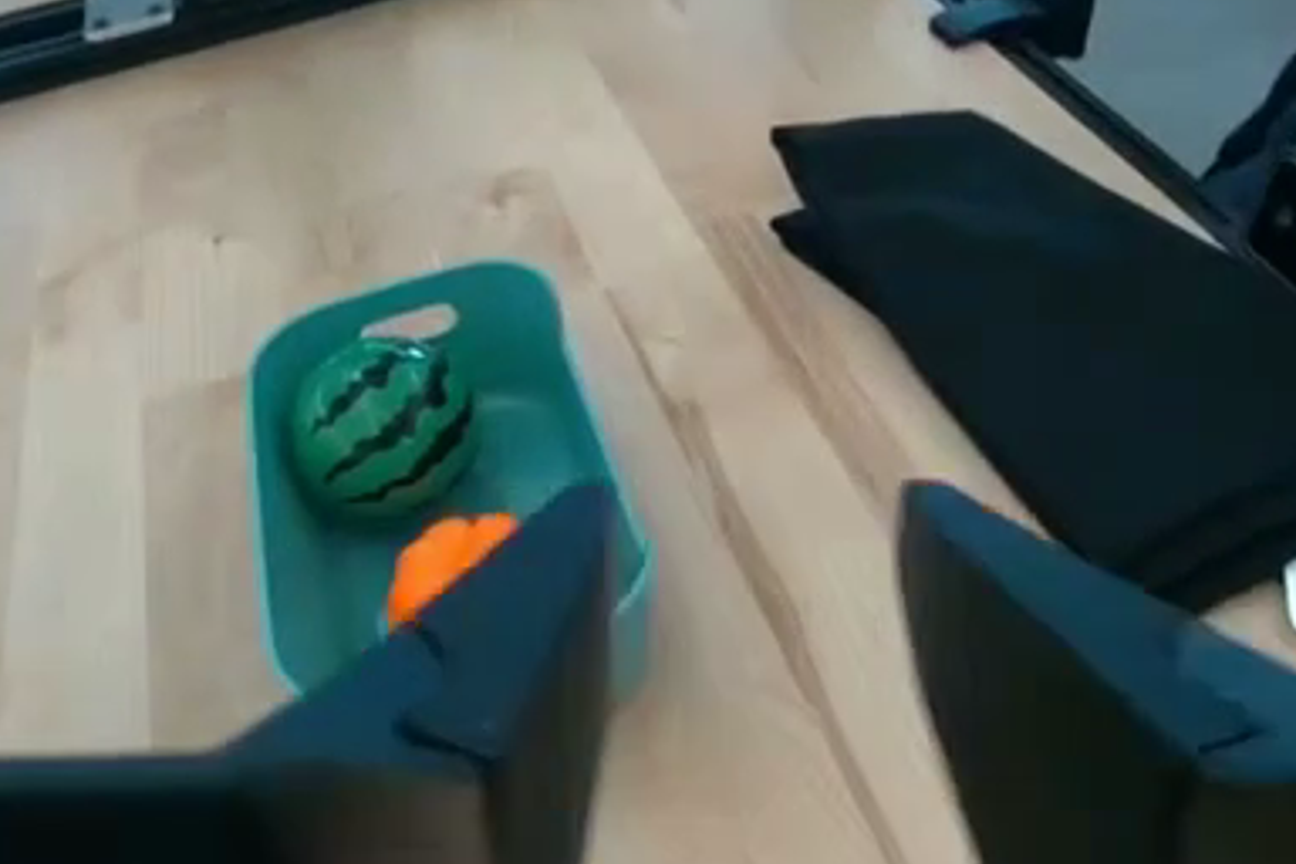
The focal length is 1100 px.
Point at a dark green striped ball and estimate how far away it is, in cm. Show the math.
Location: (383, 420)
Endpoints: (291, 426), (474, 426)
Apparent size = 474 - 291 = 183 px
Physical size ≈ 5.5 cm
Depth = focal length × physical size / apparent size = 1100 × 5.5 / 183 = 33.1 cm
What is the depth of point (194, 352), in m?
0.440
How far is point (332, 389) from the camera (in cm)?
33.2
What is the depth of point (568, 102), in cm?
54.0
